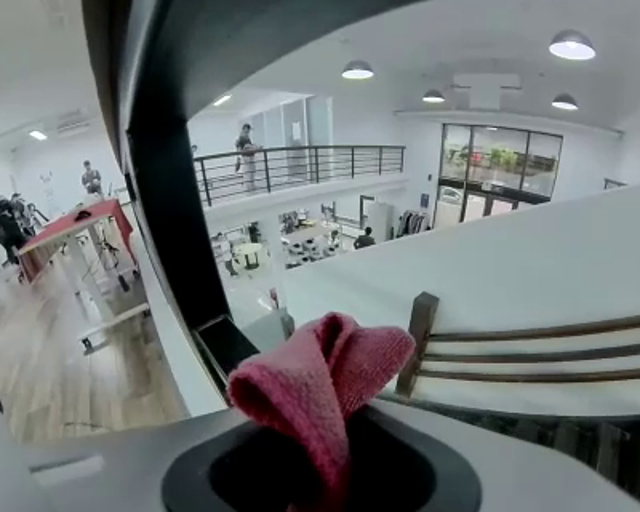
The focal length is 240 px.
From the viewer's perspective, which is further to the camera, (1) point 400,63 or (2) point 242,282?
(2) point 242,282

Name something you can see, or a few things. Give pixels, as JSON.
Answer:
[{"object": "handrail", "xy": [589, 328]}, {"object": "cloth", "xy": [325, 362]}]

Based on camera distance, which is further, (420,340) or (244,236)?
(244,236)

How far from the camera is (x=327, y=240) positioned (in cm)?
653.5

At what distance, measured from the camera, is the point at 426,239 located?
1.517 m

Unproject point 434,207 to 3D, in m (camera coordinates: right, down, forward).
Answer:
(3.559, -1.580, 7.069)

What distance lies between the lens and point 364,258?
2011 millimetres

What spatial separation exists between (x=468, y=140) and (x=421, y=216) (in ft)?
8.598

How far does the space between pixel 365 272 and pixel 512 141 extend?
246.31 inches

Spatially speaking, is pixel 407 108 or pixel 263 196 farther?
pixel 407 108

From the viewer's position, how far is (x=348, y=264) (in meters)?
2.186

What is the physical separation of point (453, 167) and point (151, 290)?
300.90 inches

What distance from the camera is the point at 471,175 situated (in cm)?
606.1

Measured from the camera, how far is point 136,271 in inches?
79.02

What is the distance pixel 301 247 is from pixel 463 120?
554.3 centimetres

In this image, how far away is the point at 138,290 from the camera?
167.8cm

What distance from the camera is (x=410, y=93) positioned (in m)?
5.671

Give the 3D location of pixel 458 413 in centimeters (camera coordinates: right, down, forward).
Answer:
(104.0, 117.4, 142.3)
